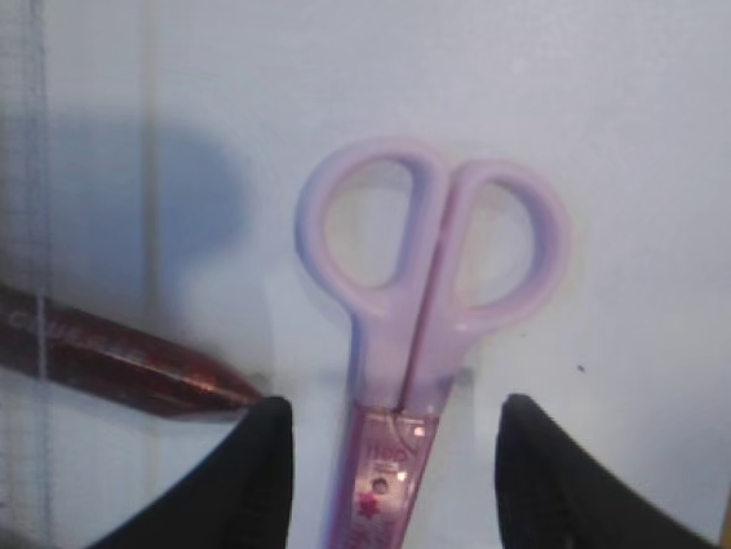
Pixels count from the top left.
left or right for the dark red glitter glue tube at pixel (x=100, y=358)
left

